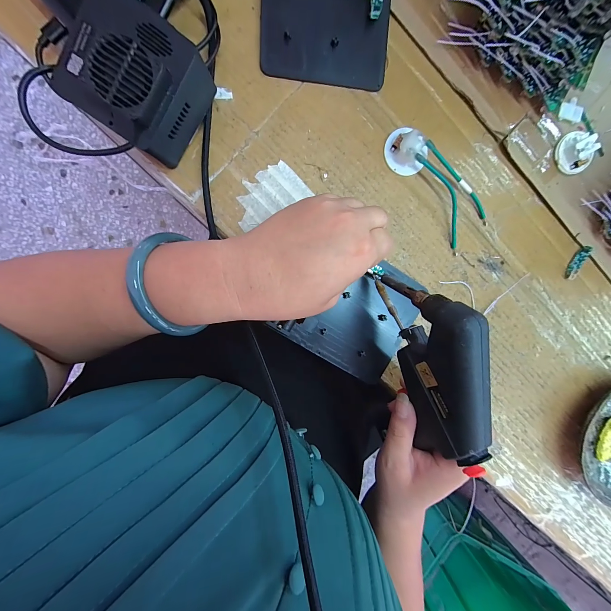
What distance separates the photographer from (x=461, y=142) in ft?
0.85

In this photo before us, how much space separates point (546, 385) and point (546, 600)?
0.96m

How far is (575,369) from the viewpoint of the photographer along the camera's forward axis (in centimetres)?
30.0

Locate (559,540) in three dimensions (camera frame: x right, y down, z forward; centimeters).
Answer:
(30.0, 27.8, 30.8)

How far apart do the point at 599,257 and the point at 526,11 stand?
0.813 feet

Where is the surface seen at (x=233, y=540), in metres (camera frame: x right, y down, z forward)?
(-0.037, 0.122, 0.135)

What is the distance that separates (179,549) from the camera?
11.9cm

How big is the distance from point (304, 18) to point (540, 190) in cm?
27.8

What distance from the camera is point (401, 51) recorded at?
0.24 metres

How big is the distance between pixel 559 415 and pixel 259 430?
348mm

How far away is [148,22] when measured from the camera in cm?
16.7

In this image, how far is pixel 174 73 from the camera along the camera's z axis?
0.17 meters

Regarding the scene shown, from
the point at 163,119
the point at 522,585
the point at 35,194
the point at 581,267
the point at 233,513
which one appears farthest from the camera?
the point at 35,194

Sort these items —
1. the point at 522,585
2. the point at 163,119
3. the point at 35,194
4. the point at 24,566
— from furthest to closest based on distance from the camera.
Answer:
the point at 35,194
the point at 522,585
the point at 163,119
the point at 24,566

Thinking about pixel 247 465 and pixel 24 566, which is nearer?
pixel 24 566

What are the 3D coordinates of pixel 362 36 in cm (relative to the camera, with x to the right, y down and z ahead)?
(5.0, -23.6, 22.9)

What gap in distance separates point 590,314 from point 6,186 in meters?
1.43

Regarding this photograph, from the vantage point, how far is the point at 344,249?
155 millimetres

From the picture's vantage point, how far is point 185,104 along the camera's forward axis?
18.8cm

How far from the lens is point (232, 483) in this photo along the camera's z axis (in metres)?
0.15

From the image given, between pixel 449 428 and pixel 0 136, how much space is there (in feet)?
4.46

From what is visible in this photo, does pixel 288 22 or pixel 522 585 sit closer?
pixel 288 22
